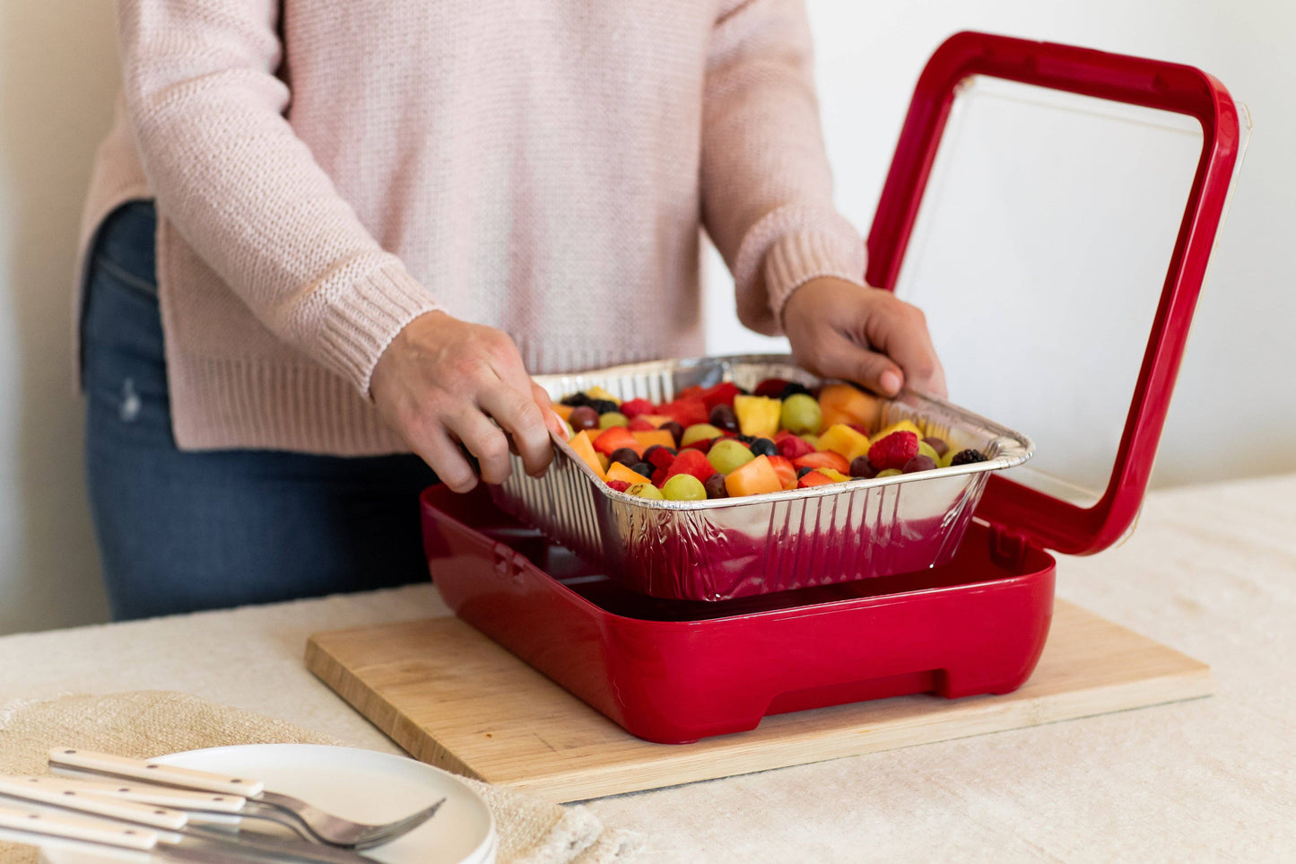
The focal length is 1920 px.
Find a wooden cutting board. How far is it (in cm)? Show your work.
Location: (597, 756)
Endpoints: (345, 698), (1207, 692)
Apparent size = sqrt((1207 - 345)**2 + (698 - 692)**2) = 862 px
True size ~ 52.7 cm
Depth = focal length * true size / apparent size = 1920 * 52.7 / 862 = 117.4 cm
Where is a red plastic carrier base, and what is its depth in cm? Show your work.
Location: (739, 637)
Endpoints: (443, 596), (1039, 648)
Apparent size = sqrt((1039 - 443)**2 + (648 - 596)**2) = 598 px
True size ~ 35.7 cm
Depth = focal length * true size / apparent size = 1920 * 35.7 / 598 = 114.6 cm
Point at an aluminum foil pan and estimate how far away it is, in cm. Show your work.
Location: (759, 521)
Endpoints: (498, 502), (1030, 451)
Apparent size = sqrt((1030 - 498)**2 + (502 - 451)**2) = 534 px
True size ~ 31.4 cm
Depth = focal length * true size / apparent size = 1920 * 31.4 / 534 = 112.9 cm
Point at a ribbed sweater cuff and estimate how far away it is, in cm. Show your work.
Location: (370, 320)
Endpoints: (334, 369), (408, 274)
Apparent size = sqrt((408 - 334)**2 + (369 - 274)**2) = 120 px
True size ~ 7.7 cm
Depth = focal length * true size / apparent size = 1920 * 7.7 / 120 = 123.2 cm
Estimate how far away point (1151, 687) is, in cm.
122.1
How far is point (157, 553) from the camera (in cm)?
159.2
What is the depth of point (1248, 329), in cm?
177.1
